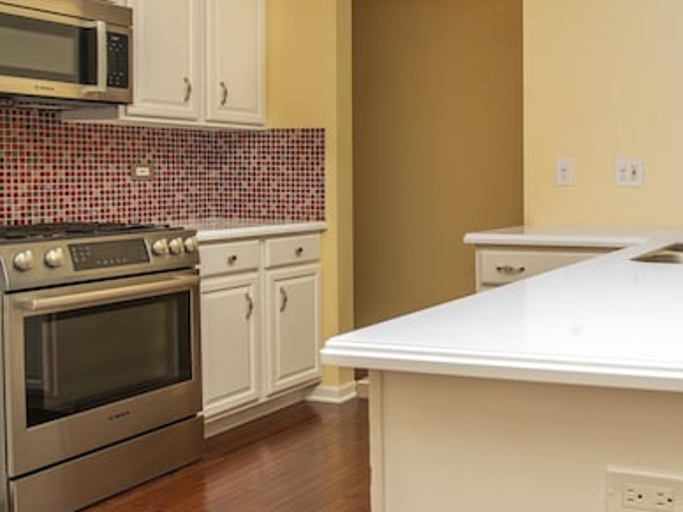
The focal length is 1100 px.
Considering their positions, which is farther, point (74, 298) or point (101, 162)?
point (101, 162)

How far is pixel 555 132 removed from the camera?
4.49m

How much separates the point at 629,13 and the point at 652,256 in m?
1.67

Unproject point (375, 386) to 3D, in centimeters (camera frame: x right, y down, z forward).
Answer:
(5, 18, 157)

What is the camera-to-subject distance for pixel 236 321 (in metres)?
4.28

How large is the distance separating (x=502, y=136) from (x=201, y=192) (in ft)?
5.58

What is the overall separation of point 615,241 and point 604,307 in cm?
201

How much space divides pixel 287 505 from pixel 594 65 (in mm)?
2181

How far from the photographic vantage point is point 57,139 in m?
4.08

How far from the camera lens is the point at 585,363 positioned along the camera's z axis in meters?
1.31

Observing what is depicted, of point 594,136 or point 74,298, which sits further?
point 594,136

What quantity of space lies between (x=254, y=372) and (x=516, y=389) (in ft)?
9.77

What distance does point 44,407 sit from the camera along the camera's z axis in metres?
3.17

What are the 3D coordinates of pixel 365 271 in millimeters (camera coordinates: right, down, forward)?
(132, 88, 6191)

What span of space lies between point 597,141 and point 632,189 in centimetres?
23

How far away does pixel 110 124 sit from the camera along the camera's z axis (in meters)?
4.30

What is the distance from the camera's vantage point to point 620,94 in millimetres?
4382

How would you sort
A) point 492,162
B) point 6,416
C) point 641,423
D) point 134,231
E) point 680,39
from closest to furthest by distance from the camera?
point 641,423, point 6,416, point 134,231, point 680,39, point 492,162

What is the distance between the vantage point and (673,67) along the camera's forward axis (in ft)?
14.1

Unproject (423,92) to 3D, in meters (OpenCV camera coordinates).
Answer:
(0.44, -0.89, 5.97)

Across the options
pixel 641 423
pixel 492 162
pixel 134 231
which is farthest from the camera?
pixel 492 162

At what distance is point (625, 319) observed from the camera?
1.63 metres

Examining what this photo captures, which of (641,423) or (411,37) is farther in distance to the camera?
(411,37)
